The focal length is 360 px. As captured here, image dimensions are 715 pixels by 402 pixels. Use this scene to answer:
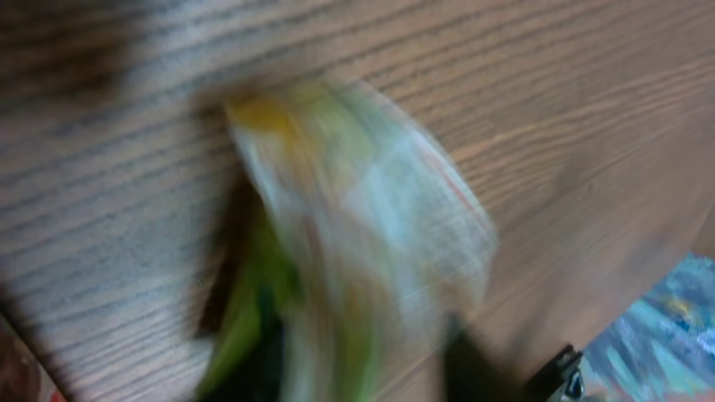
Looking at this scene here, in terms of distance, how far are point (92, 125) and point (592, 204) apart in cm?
36.9

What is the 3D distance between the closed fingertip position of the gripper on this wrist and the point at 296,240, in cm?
4.4

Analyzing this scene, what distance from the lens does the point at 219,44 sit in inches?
4.43

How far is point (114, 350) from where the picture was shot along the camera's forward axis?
0.136 metres

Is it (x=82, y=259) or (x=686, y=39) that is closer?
(x=82, y=259)

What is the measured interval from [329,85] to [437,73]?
0.056 meters

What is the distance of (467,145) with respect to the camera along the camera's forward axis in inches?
7.77

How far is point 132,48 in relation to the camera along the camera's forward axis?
101mm

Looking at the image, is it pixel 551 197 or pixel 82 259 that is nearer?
pixel 82 259

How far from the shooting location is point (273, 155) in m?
0.125

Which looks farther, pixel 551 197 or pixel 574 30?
pixel 551 197

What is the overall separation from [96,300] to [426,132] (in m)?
0.150

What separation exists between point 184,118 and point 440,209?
138 mm

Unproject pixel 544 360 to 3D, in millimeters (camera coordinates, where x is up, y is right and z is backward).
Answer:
(-202, 236, -458)

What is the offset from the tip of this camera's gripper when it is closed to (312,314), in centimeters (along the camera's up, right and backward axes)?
(-0.3, -1.4, -2.4)

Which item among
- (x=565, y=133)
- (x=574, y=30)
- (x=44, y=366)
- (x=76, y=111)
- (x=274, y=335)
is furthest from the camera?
(x=565, y=133)

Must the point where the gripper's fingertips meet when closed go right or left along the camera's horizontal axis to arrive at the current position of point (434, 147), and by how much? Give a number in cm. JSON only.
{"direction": "right", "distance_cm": 3.9}

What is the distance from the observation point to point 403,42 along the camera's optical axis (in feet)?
0.487

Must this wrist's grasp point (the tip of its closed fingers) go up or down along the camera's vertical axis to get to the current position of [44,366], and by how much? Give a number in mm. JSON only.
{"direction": "down", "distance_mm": 23}

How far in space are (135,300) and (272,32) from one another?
0.108 meters

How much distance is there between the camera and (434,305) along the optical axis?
0.247 m

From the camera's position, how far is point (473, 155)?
20.4 centimetres

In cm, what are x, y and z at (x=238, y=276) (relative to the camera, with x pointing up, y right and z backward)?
(-3.1, -5.1, -15.2)

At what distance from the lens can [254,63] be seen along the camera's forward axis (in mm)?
120

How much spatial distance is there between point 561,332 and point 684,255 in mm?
424

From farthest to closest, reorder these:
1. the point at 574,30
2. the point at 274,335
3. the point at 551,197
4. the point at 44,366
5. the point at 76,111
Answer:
1. the point at 551,197
2. the point at 574,30
3. the point at 44,366
4. the point at 76,111
5. the point at 274,335

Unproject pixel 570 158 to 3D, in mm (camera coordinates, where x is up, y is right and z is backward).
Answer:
(33, 157, -268)
